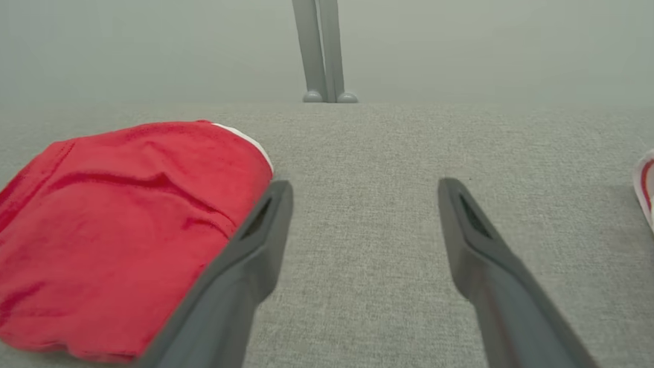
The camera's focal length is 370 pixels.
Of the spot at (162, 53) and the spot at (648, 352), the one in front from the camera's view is the spot at (648, 352).
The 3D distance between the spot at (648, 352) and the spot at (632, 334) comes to 0.4 inches.
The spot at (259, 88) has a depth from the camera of 28.7 inches.
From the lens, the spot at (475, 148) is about 11.7 inches away.
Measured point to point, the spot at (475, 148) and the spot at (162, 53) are 25.9 inches apart.
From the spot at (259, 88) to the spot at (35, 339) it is 24.0 inches.
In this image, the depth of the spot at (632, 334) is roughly 6.7 inches.
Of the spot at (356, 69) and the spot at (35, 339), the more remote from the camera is the spot at (356, 69).
